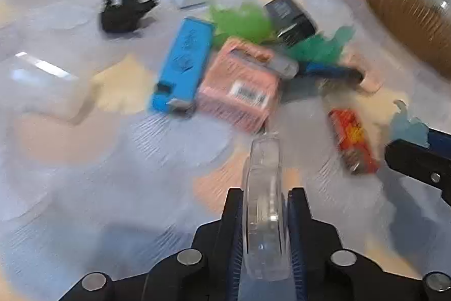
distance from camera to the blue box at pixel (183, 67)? Roughly 17.8 centimetres.
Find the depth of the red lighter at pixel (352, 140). Roughly 19.1 centimetres.
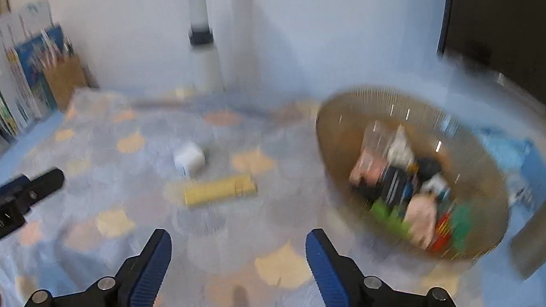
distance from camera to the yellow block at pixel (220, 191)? Roughly 26.9 centimetres.
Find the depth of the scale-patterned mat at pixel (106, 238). Roughly 23.7 centimetres.
